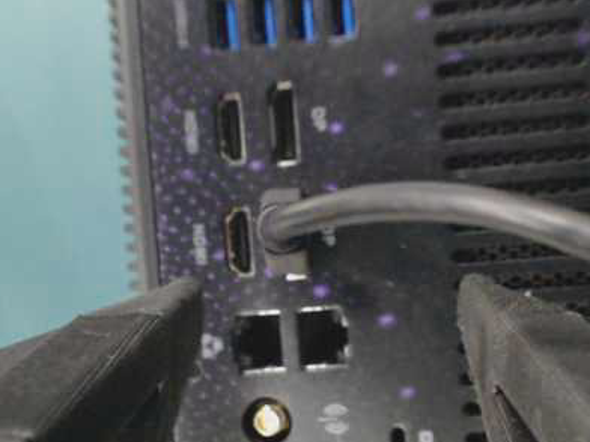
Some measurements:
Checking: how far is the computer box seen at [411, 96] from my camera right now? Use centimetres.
20.3
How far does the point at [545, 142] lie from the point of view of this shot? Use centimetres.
19.8
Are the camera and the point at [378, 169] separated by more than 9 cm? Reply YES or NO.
YES
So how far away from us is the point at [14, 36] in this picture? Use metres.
0.451
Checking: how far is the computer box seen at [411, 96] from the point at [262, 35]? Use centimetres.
3.5
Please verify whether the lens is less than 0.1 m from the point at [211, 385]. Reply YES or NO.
NO
